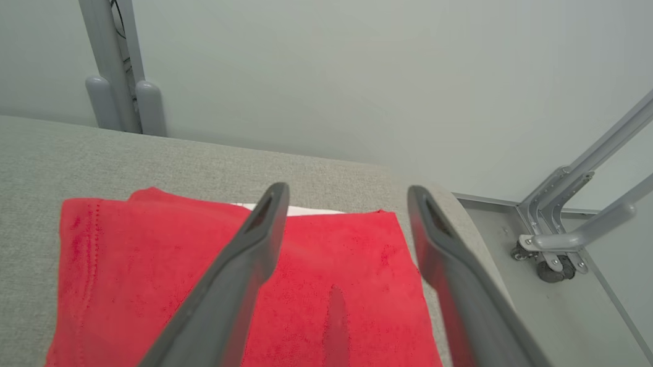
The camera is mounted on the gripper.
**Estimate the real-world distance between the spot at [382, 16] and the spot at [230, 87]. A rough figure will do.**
29 cm.

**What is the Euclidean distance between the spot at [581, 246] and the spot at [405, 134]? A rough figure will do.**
53 cm.

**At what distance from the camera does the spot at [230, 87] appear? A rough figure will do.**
56 cm.

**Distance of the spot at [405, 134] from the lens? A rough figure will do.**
65 cm.

